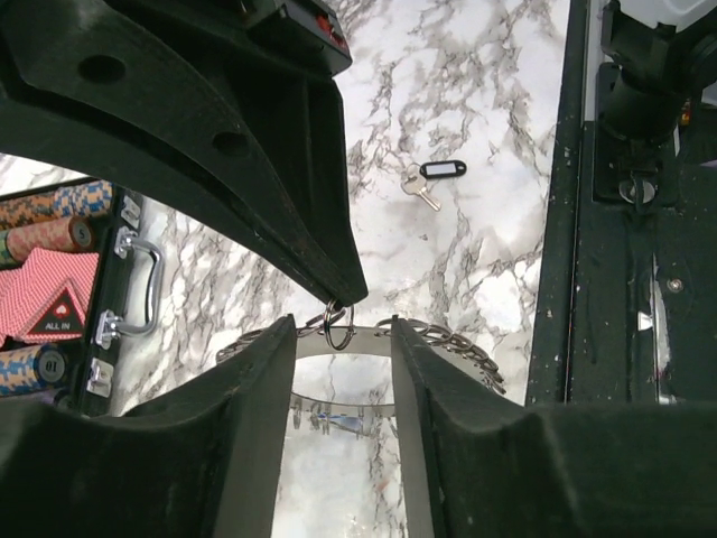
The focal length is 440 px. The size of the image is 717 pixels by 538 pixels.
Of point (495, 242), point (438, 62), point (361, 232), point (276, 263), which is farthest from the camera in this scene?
point (438, 62)

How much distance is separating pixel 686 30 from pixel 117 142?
38.6 cm

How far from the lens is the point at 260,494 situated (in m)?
0.10

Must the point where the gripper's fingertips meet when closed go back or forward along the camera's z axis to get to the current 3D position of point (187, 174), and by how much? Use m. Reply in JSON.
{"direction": "back", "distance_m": 0.034}

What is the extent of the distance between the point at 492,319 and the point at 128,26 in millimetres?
342

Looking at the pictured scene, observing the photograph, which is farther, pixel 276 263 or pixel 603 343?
pixel 603 343

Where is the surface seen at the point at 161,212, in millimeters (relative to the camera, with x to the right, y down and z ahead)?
(-224, -70, 490)

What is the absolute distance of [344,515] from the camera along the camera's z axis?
314 millimetres

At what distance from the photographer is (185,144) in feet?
0.34

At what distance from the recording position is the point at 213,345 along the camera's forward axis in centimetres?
39.8

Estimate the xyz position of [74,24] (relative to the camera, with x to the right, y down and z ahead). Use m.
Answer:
(-0.048, -0.042, 0.072)

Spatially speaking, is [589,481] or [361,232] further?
[361,232]

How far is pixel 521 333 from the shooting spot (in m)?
0.36

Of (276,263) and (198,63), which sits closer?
(198,63)

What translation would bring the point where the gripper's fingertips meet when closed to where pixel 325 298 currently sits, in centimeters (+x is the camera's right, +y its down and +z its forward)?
(-0.7, -1.0, 1.1)

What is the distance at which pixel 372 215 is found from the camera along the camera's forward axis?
44.4 cm

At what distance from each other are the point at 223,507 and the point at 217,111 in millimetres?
80

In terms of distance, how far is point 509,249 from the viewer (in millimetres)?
402

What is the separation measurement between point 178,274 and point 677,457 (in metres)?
0.46

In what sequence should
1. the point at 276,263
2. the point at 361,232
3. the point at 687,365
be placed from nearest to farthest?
the point at 276,263 → the point at 687,365 → the point at 361,232

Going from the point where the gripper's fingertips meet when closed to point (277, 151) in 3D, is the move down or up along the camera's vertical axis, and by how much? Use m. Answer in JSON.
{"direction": "up", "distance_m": 0.057}

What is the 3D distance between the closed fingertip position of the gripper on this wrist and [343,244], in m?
0.03

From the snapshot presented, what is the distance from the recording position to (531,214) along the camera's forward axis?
0.42m

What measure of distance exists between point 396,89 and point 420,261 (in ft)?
0.82

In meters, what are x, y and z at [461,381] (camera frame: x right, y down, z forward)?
(0.021, 0.022, 0.091)

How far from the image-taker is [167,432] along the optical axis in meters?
0.05

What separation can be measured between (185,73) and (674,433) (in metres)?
0.10
